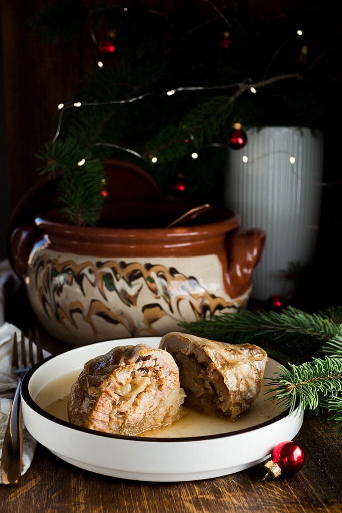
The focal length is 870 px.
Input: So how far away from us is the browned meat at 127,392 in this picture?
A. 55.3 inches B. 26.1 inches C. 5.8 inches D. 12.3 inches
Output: B
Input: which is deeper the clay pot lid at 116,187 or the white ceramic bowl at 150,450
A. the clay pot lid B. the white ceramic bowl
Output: A
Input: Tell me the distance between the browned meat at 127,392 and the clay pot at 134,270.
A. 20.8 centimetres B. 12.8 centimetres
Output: A
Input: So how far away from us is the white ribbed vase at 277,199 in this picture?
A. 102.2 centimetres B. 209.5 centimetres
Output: A
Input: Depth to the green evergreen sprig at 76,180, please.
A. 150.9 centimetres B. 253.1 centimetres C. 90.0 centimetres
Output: C
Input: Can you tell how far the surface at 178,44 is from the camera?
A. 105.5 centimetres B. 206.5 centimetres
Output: A
